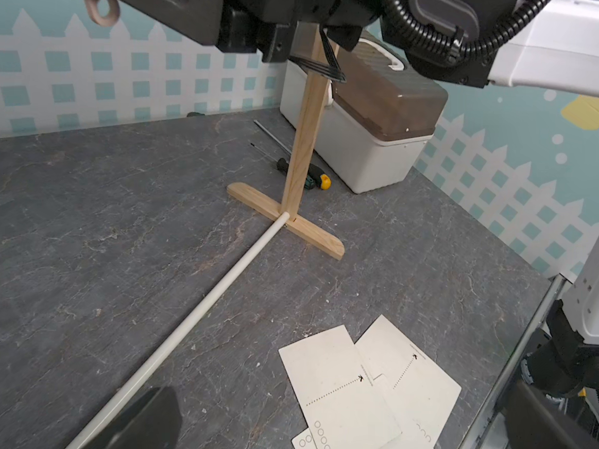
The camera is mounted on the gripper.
Looking down the gripper's axis, the fingertips are behind the white rod by 20.3cm.
From the hand's current position, the white rod is to the left.
